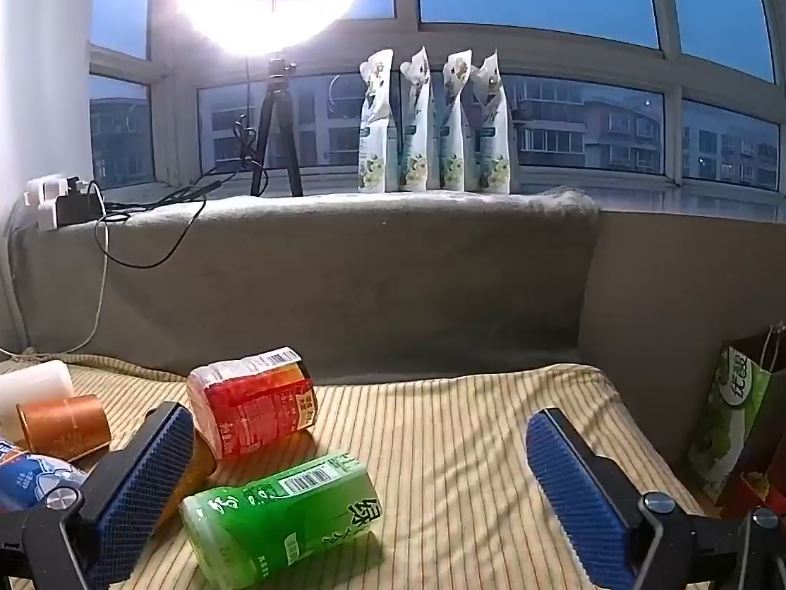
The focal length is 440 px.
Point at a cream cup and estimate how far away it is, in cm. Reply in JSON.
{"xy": [29, 387], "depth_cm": 34.2}
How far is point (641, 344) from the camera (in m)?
0.50
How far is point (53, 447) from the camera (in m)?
0.29
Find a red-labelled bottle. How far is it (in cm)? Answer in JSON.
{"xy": [252, 400], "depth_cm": 33.3}
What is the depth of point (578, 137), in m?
1.16
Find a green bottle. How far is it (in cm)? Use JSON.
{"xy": [283, 516], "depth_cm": 22.4}
